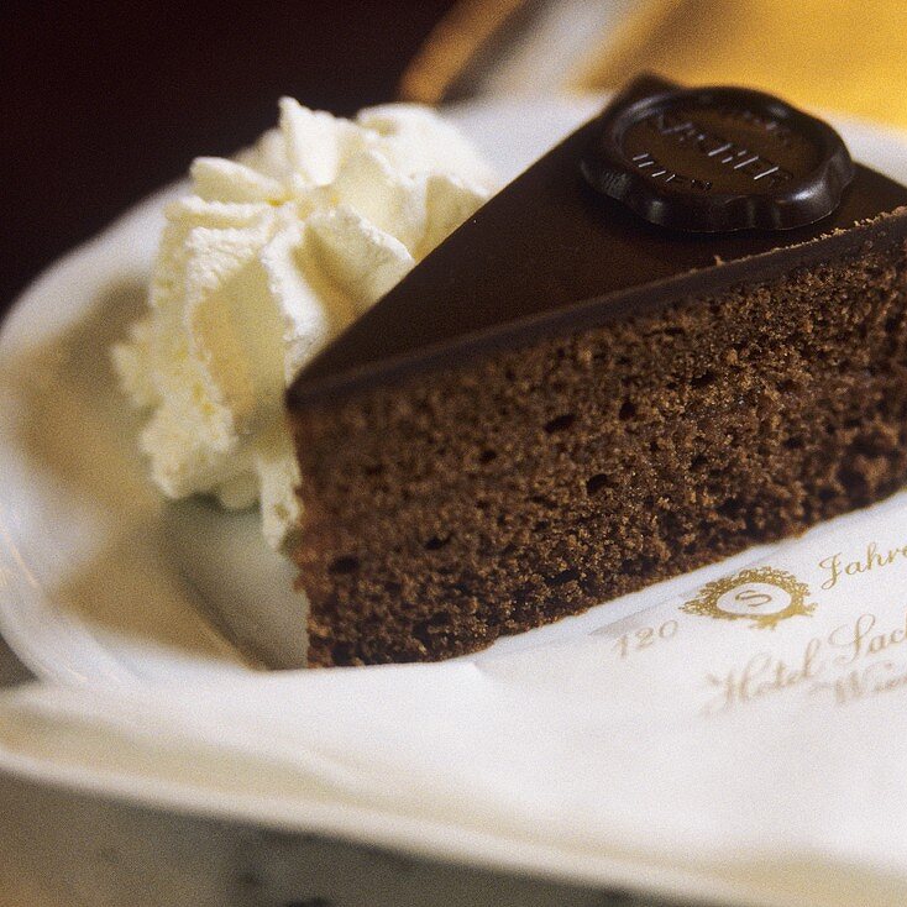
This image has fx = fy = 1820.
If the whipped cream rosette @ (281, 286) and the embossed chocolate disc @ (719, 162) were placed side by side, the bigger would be the whipped cream rosette.
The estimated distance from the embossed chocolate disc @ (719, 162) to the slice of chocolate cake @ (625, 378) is 38 mm.
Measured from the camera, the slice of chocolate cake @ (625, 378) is 262 mm away.
